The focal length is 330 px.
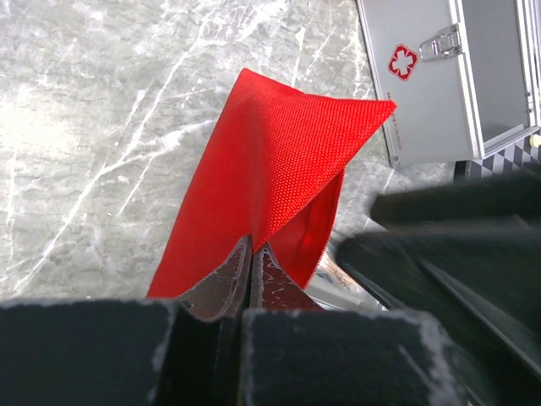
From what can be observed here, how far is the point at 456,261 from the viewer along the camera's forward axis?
10.5 cm

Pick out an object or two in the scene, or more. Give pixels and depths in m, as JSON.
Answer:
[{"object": "red pouch", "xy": [270, 161], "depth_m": 0.146}, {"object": "bench", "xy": [84, 127], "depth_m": 0.258}]

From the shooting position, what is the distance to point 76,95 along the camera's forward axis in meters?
0.254

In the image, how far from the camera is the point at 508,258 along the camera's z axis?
9.6cm

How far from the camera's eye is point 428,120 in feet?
1.263

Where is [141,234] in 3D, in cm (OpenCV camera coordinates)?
(-10.9, 2.5, 28.3)

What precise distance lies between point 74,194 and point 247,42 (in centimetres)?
21.5

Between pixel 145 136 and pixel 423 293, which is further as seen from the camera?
pixel 145 136

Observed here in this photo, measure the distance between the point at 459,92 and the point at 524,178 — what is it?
25.7 cm

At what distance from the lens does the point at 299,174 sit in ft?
0.465

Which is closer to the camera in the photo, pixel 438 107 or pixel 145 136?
pixel 145 136

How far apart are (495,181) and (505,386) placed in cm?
8.0

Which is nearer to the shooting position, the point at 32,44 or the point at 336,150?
the point at 336,150

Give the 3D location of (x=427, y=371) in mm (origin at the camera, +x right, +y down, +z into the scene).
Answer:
(15, 15, 30)

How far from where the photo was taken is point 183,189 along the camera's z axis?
301 mm

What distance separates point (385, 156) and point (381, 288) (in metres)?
0.356

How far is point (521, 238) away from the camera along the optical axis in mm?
91

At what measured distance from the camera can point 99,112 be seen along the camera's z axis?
0.862ft
